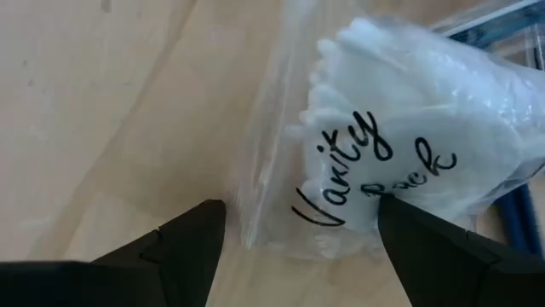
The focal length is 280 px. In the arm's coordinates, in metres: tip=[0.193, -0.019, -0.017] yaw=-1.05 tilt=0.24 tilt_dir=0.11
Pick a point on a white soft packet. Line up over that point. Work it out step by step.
White soft packet: at (415, 127)
Where the gripper would land: (300, 204)
Gap right in the picture ≈ 0.032 m
Gap up in the picture ≈ 0.031 m
Picture right, in the arm's axes = (cos(yaw), sin(yaw)) = (cos(-1.05), sin(-1.05)) = (0.498, -0.867)
Picture up, in the arm's axes = (-sin(yaw), cos(yaw)) = (0.867, 0.498)
Move = gap right × picture right + gap up × picture up = 0.032 × (0.498, -0.867) + 0.031 × (0.867, 0.498) = (0.043, -0.012) m
New position = tip + move = (0.193, -0.019) + (0.043, -0.012) = (0.236, -0.031) m
Length of the move = √(0.043² + (-0.012)²) = 0.045 m
Already lined up (within 0.02 m)? 0.045 ≥ 0.02, so no
